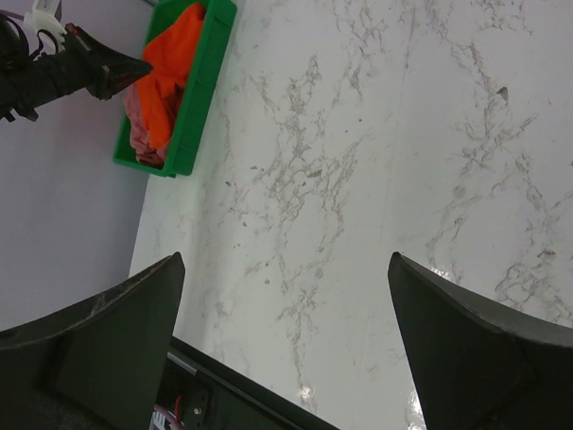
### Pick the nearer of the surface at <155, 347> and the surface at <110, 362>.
surface at <110, 362>

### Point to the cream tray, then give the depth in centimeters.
Cream tray not found

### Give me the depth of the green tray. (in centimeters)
68.2

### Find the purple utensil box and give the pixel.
No purple utensil box in view

